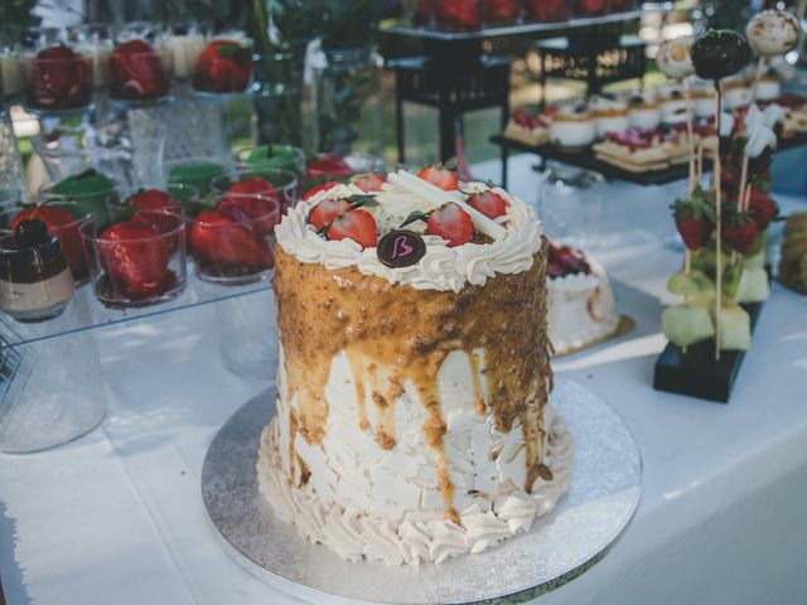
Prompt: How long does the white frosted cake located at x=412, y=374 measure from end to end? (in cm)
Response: 25.4

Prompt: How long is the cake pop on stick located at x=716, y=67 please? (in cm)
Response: 23.7

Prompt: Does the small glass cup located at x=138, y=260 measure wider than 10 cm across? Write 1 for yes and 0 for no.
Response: 0

